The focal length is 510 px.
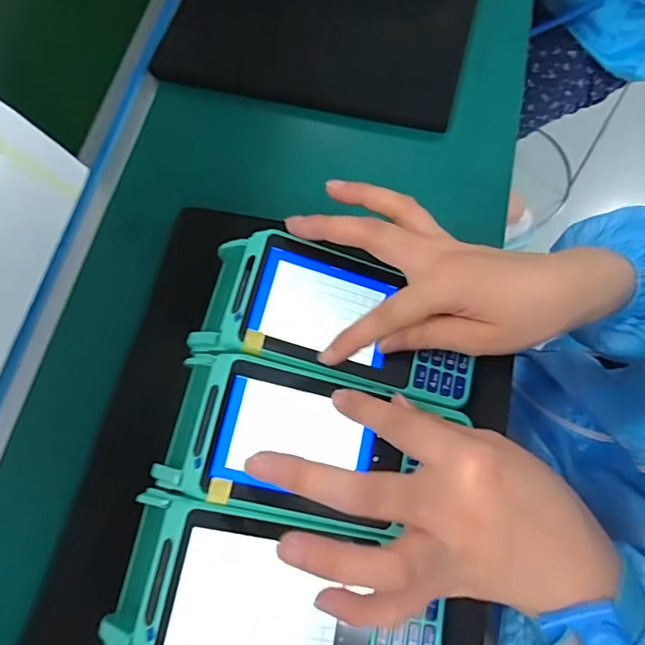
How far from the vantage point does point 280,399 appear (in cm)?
27.3

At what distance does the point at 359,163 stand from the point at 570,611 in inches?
12.74

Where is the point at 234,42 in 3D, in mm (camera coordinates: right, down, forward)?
(-79, -254, 468)

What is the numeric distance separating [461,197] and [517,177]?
3.169ft

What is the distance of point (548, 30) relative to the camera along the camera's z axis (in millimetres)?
713

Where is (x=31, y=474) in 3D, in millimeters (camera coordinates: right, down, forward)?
(-220, 117, 391)

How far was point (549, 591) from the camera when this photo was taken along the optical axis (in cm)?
21.5

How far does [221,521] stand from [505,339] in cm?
17.0

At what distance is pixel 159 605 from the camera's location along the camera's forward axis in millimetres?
234

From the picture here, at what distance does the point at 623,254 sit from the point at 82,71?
1276mm

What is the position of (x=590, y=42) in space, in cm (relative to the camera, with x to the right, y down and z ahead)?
(37.0, -38.5, 69.8)

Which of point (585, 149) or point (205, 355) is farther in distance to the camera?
point (585, 149)

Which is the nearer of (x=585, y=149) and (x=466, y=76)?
(x=466, y=76)

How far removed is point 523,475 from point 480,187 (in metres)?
0.230

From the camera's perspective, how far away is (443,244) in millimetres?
278

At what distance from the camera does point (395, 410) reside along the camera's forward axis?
251mm

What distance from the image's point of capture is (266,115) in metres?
0.418

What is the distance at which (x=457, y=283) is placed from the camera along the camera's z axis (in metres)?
0.261

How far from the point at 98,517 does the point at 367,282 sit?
296mm

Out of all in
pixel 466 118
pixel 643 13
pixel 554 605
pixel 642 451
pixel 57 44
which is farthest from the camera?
pixel 57 44

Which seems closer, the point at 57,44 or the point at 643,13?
the point at 643,13

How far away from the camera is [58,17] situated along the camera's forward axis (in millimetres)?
1086

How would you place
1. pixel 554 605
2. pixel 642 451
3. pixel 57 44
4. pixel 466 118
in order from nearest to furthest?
pixel 554 605 < pixel 642 451 < pixel 466 118 < pixel 57 44
